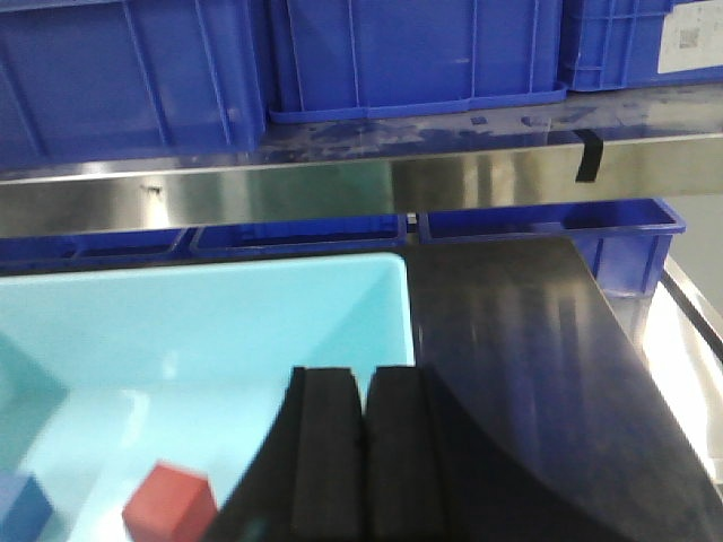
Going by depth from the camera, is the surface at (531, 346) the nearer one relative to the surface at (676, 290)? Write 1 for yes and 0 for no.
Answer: 1
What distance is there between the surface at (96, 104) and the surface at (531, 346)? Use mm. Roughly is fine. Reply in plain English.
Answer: About 471 mm.
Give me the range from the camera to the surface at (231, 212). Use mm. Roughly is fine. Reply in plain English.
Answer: Roughly 545 mm.
